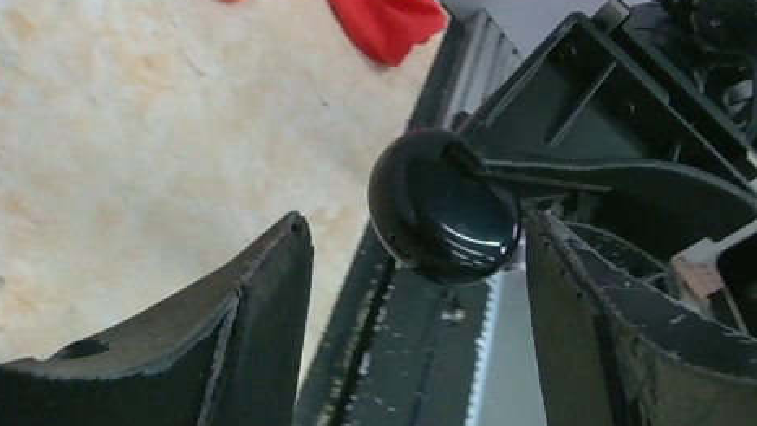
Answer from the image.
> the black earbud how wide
About 0.046m across.
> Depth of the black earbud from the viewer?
Close to 0.176m.
